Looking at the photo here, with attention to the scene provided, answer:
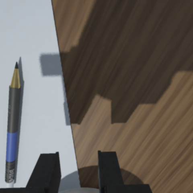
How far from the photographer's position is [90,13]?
110 mm

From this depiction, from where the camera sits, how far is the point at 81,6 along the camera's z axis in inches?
4.28

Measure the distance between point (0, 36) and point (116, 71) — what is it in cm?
8.9

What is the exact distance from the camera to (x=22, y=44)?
115 mm

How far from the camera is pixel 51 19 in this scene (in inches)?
4.32

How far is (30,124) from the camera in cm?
13.9

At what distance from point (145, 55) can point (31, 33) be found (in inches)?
3.40

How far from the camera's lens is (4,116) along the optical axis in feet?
0.446

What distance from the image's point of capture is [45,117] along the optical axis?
0.451 feet

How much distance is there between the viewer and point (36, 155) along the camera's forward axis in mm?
152

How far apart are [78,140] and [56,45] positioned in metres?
0.086

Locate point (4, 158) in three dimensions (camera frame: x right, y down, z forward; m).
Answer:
(-0.091, 0.061, 0.153)

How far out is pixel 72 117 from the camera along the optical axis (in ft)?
0.459

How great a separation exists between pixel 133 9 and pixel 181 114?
96 millimetres

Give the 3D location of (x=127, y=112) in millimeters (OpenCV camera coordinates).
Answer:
(27, 14, 140)

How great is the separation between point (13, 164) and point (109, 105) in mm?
107

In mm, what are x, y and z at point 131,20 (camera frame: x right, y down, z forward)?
(25, -54, 113)
